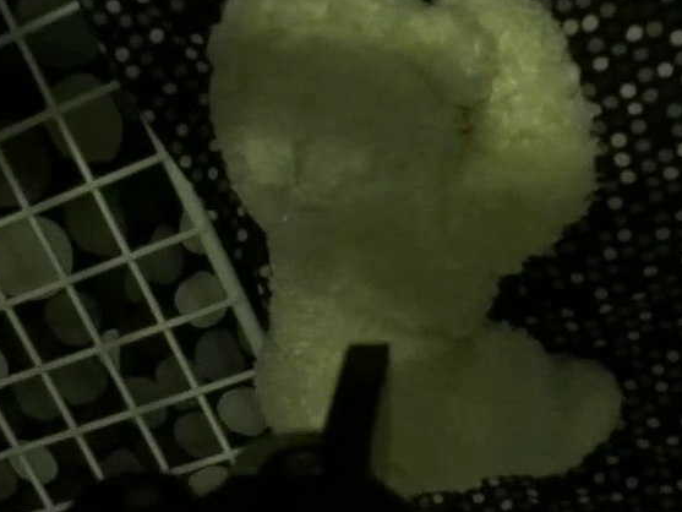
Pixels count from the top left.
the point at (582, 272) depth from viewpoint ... 281 mm
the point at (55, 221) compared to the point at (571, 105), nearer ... the point at (571, 105)
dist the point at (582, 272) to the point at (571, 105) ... 57 mm
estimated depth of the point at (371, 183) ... 244 mm
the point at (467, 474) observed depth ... 280 mm
